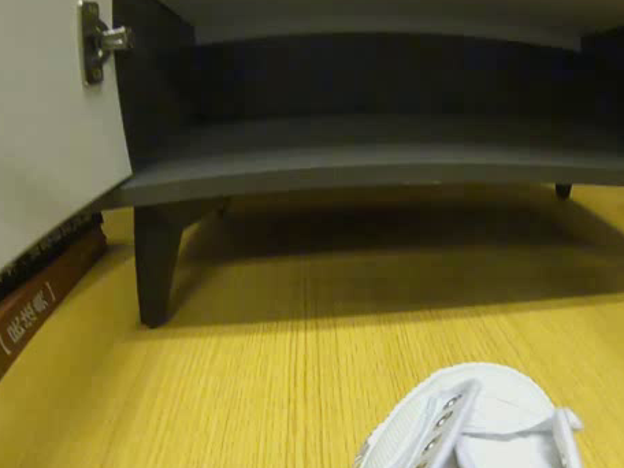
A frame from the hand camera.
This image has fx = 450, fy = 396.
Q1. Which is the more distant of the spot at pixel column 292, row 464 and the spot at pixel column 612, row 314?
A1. the spot at pixel column 612, row 314

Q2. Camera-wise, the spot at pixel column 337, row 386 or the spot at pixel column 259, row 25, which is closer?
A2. the spot at pixel column 337, row 386

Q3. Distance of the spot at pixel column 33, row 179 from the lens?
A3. about 16.4 centimeters

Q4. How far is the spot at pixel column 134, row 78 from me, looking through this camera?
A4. about 26.8 centimeters

